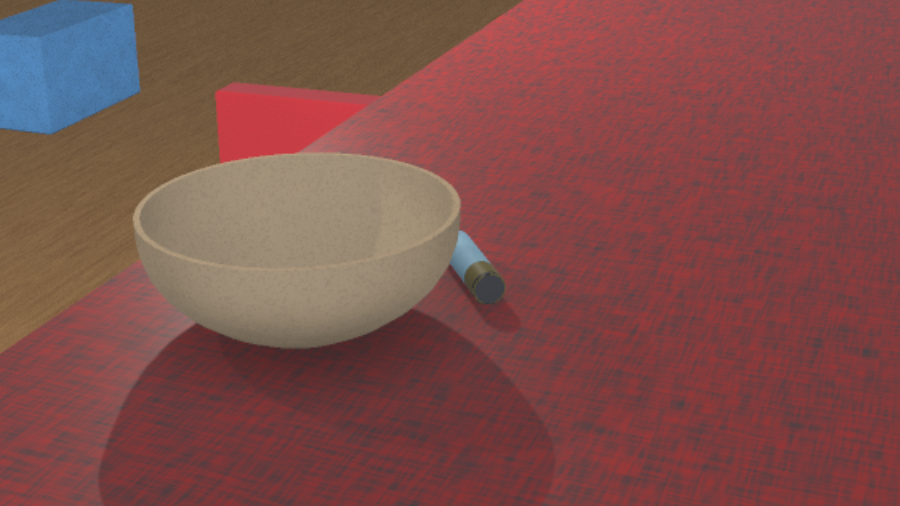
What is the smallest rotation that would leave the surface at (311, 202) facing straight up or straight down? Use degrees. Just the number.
64
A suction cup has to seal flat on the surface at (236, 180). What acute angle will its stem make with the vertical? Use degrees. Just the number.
84
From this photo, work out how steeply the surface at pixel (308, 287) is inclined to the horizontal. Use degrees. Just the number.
85
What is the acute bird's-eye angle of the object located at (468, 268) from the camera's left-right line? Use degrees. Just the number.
74
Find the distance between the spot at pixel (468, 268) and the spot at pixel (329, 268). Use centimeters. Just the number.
13.7
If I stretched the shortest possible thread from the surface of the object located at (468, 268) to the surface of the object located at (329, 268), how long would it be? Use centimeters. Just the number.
2.3
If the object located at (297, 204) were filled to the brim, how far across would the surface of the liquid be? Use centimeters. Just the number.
16.3
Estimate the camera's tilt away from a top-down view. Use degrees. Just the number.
67
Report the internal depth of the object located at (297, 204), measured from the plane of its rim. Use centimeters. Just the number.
5.8
